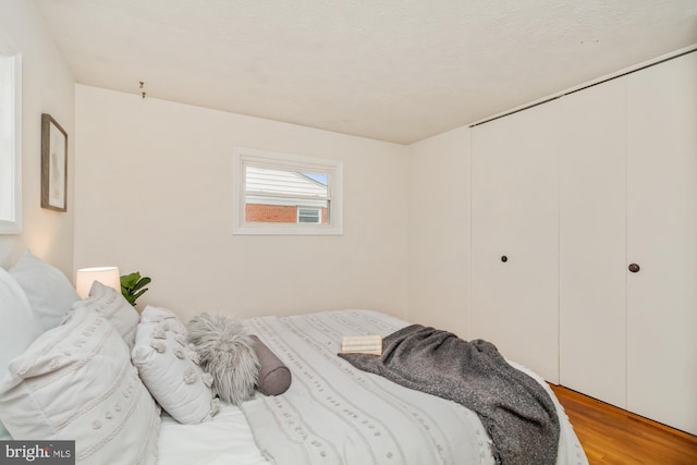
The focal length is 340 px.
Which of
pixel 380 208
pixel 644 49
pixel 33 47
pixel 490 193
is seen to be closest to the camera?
pixel 33 47

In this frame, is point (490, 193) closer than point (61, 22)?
No

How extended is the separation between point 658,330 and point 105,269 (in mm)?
3552

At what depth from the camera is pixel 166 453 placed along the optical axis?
39.5 inches

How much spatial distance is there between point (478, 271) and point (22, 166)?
342 centimetres

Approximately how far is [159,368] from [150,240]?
202 cm

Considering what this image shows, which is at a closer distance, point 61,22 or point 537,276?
point 61,22

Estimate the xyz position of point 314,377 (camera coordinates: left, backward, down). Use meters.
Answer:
(0.16, -1.53, 0.66)

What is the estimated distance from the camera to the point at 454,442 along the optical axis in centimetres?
114

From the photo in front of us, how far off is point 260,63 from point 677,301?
308 centimetres

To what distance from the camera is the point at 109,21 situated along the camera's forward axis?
184cm

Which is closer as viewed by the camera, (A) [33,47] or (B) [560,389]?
(A) [33,47]

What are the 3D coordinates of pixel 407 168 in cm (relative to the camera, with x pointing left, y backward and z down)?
(-75, -427, -82)

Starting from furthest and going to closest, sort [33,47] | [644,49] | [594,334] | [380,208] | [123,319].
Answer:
[380,208], [594,334], [644,49], [33,47], [123,319]

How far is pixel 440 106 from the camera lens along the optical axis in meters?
3.01

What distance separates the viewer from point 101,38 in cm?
200

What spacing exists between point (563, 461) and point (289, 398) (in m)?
1.14

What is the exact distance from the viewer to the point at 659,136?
86.0 inches

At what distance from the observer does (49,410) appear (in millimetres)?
767

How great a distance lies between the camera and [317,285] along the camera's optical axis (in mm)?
3613

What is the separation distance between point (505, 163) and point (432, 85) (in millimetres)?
1090

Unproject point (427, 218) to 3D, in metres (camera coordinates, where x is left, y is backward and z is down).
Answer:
(-0.94, -3.99, -0.17)

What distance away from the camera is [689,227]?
2055 millimetres
